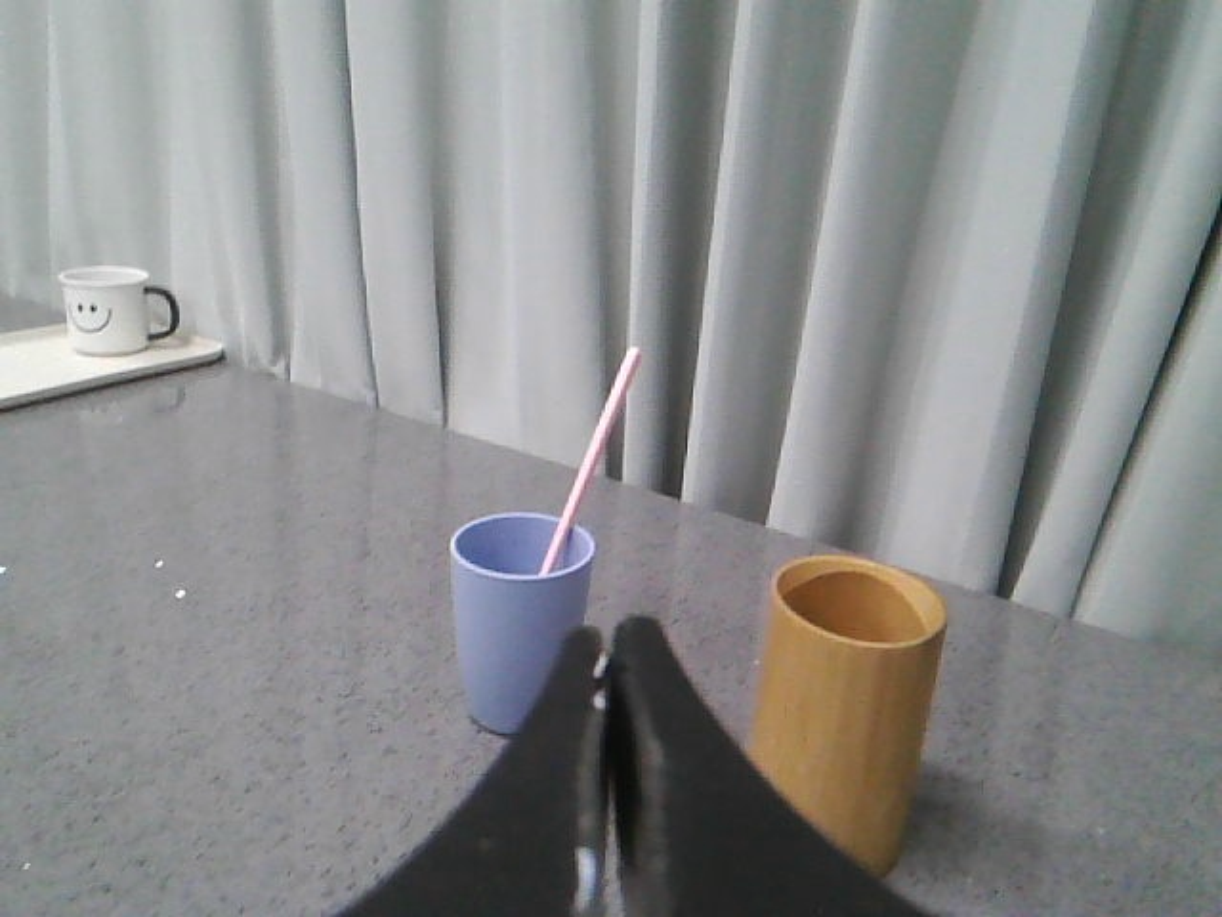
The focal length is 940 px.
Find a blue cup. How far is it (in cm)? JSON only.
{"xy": [516, 612], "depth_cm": 48.5}
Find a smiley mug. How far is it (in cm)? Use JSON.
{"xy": [104, 297], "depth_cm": 109.0}
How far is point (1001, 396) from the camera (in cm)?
68.1
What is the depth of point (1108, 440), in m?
0.653
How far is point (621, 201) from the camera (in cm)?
83.1
